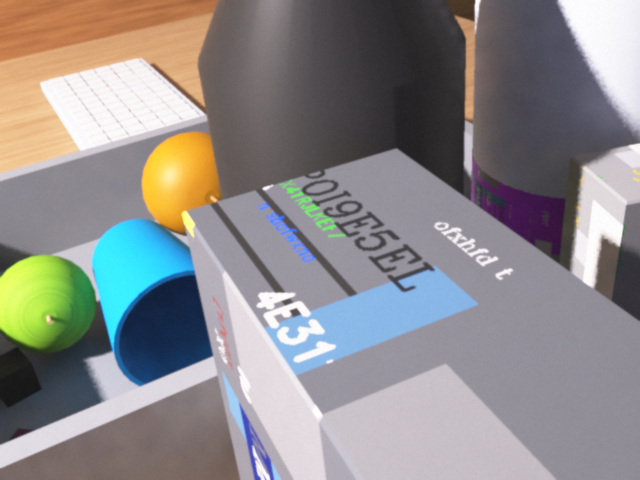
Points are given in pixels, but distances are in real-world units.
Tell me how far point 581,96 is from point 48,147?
0.630 metres

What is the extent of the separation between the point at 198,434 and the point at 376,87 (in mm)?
216

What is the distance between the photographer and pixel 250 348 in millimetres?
157

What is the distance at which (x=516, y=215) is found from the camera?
1.039 ft

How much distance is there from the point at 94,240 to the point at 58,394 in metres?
0.179

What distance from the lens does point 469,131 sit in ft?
1.793

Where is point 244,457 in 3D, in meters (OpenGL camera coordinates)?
(-0.022, -0.063, -0.215)

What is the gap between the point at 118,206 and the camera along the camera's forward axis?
602 millimetres

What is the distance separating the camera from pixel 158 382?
34.9 centimetres

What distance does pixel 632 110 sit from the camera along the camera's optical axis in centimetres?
27.8

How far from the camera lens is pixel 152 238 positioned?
1.497 feet

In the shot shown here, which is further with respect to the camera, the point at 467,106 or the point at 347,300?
the point at 467,106

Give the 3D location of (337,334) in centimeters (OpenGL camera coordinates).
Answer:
(0.3, -1.8, -14.0)

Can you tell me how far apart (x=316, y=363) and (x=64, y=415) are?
349 millimetres

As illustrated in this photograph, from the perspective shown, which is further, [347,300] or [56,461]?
[56,461]

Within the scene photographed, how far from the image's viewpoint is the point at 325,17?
0.208 meters

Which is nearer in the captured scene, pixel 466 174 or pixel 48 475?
pixel 48 475
